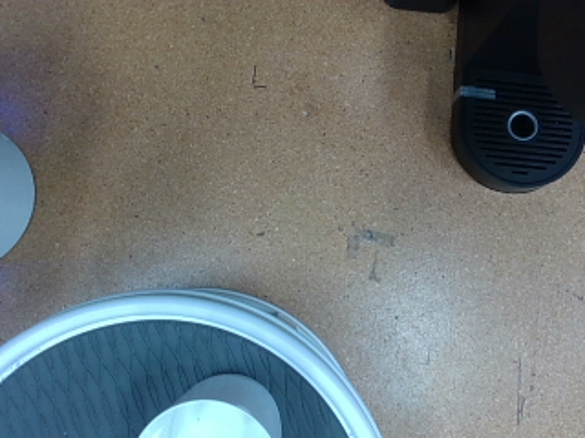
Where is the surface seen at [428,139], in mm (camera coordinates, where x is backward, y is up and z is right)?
(-546, 77, 124)

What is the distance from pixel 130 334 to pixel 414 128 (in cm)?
33.4

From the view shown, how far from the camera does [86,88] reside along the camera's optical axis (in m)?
0.55

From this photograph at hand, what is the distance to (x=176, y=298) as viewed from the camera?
1.122ft

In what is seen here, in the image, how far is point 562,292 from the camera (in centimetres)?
53.2

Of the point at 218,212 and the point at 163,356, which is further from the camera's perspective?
the point at 218,212

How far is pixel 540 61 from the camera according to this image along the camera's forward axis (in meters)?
0.35

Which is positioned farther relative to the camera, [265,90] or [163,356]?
[265,90]

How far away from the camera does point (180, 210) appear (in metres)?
0.53

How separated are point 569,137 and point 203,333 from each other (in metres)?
0.38

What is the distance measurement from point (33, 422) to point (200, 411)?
0.481 feet

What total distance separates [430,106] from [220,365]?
337mm

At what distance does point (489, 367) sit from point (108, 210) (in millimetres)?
385

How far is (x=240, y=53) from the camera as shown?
552 mm

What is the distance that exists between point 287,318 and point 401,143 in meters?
0.20

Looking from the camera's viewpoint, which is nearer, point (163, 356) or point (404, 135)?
point (163, 356)

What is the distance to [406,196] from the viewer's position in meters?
0.54

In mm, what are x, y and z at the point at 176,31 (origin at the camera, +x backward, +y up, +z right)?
(-553, 184, -123)

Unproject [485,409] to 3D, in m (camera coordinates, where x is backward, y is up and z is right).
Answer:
(-0.518, -0.176, 0.169)

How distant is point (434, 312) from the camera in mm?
527

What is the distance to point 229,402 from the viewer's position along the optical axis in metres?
0.27
